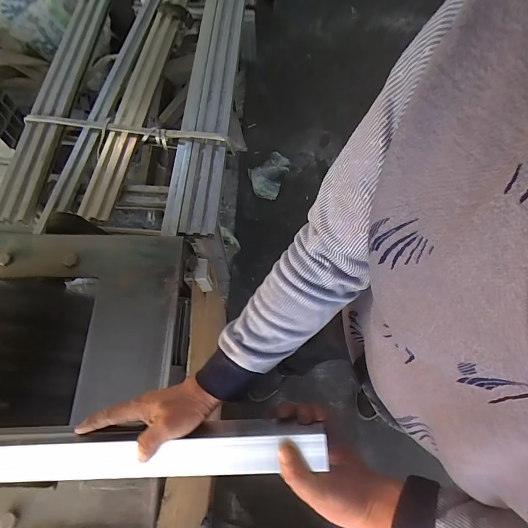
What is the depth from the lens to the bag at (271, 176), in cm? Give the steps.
Edges: (277, 151), (257, 197)
True size across the line of sight ≈ 25.2 cm
Size in the image = √((277 − 257)² + (197 − 151)²) = 50 px
Focal length ≈ 330 px
Distance from the camera = focal length × true size ÷ size in the image = 330 × 25.2 ÷ 50 = 166.3 cm
